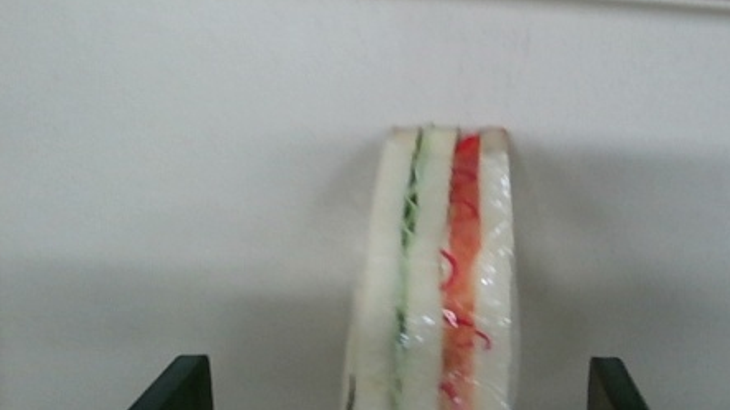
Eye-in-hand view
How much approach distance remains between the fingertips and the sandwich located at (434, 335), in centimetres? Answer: 2.6 cm
